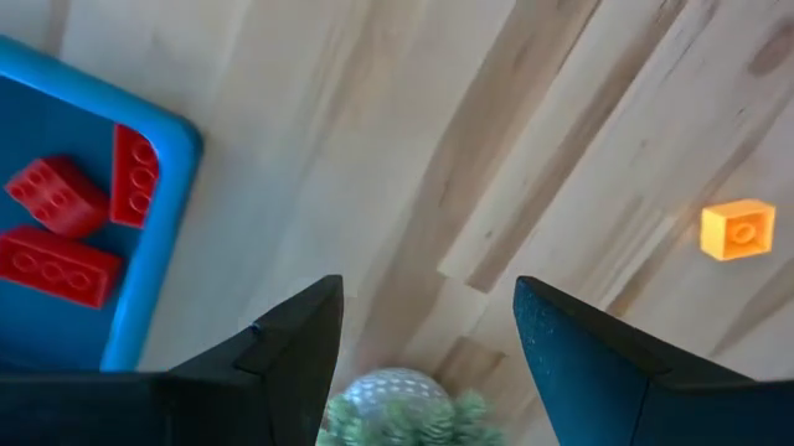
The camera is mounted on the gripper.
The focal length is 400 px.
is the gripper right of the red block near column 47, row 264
Yep.

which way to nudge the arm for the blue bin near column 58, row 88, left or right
Left, judging by the image.

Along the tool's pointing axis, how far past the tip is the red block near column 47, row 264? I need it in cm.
13.3cm from the fingertips.

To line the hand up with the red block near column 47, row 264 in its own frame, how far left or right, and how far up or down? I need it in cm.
Move the gripper 23.6cm left and 5.4cm down.

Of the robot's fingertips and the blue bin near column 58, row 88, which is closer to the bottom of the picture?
The robot's fingertips are closer to the bottom edge than the blue bin near column 58, row 88.

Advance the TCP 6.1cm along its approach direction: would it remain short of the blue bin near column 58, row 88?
Yep.

